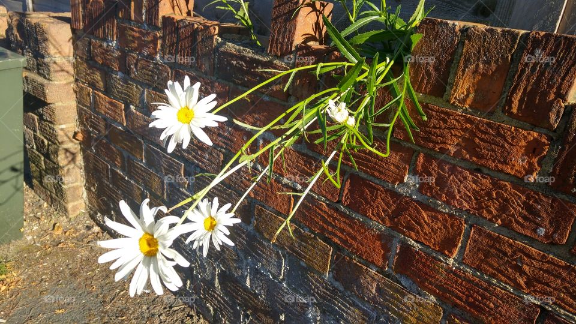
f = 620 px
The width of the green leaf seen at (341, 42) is 1.4 cm.
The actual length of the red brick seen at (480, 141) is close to 18.7 cm.
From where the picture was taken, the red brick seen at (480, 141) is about 78.6 cm away.
